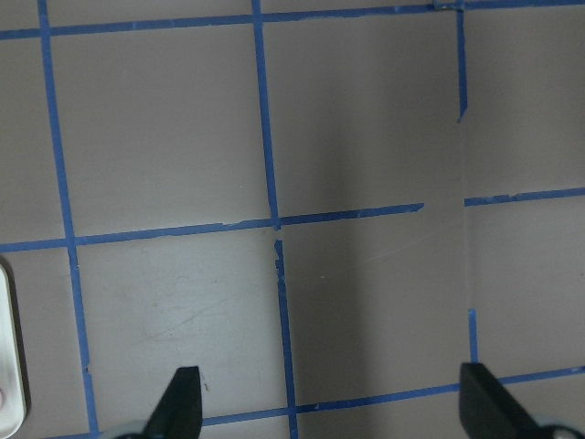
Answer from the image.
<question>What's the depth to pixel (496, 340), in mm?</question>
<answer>552</answer>
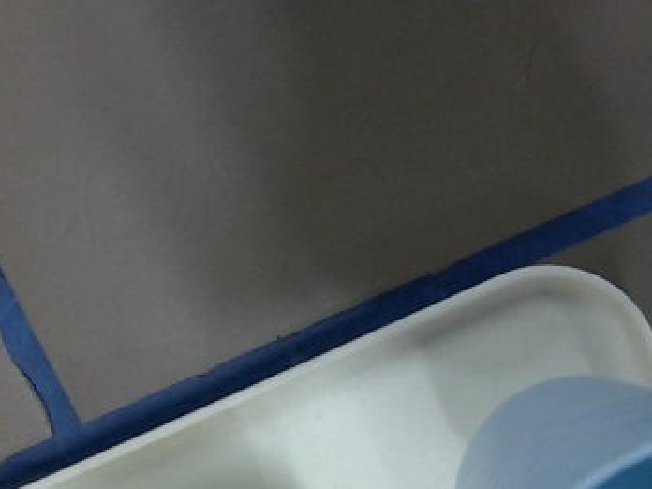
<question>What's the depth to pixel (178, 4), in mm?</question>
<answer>253</answer>
